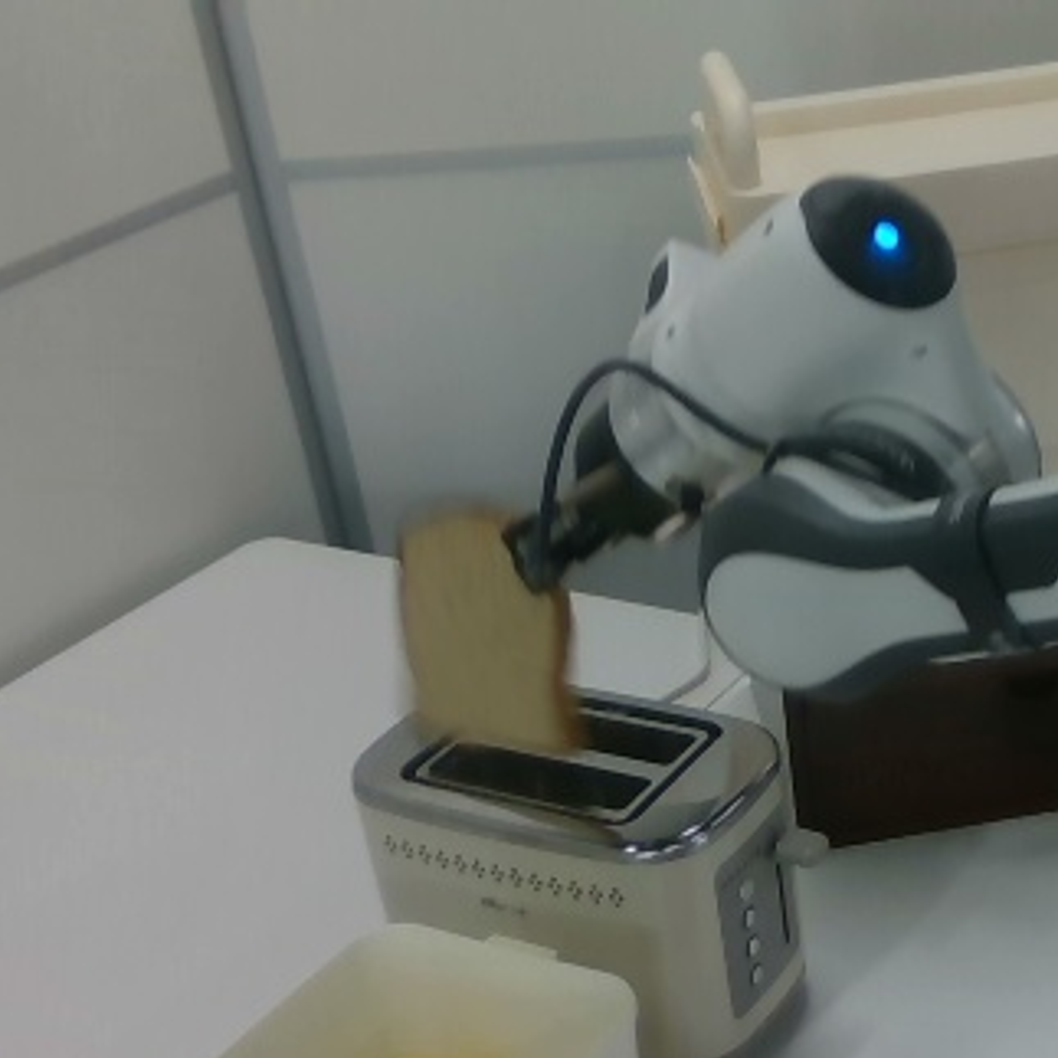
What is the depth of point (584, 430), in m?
0.984
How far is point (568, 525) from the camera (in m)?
1.006
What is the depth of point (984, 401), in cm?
85.9
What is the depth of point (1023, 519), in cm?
74.3
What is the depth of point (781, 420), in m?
0.878
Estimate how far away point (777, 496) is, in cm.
81.5
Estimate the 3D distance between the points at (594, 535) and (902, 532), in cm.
29.6
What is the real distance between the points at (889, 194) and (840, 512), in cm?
14.2
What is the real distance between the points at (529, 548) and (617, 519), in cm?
5.1
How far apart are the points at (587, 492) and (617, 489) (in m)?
0.022
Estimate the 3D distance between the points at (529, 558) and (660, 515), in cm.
7.5
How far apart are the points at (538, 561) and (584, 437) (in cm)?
6.8
